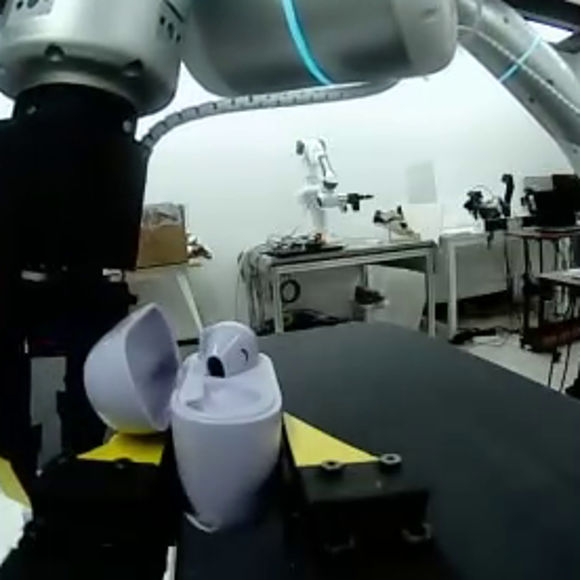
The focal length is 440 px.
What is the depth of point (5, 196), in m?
0.165
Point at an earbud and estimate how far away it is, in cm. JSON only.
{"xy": [230, 347], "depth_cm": 10.6}
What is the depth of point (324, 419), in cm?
37.9
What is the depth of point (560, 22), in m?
2.881
